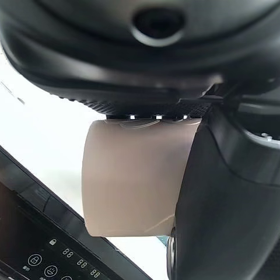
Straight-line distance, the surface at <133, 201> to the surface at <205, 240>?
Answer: 3.7cm.
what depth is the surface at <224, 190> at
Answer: 5.9cm.
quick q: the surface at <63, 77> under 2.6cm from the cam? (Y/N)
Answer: N.
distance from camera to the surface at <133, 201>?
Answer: 8.6cm.
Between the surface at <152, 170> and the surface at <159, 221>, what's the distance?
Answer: 2.6cm.
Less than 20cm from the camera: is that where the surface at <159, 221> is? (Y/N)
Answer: Y.
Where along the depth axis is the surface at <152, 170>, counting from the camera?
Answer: 8.6cm.
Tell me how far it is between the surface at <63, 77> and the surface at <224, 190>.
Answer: 6.4cm.
